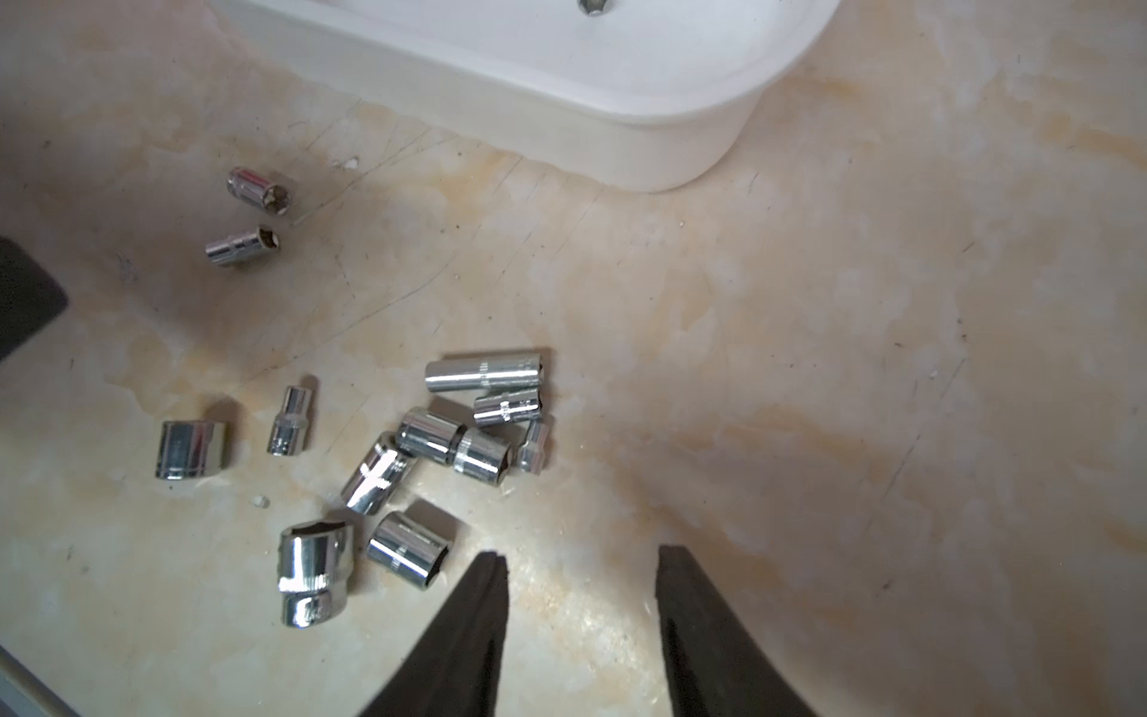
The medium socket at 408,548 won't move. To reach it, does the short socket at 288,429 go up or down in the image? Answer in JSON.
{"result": "down"}
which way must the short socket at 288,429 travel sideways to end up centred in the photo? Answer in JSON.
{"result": "right"}
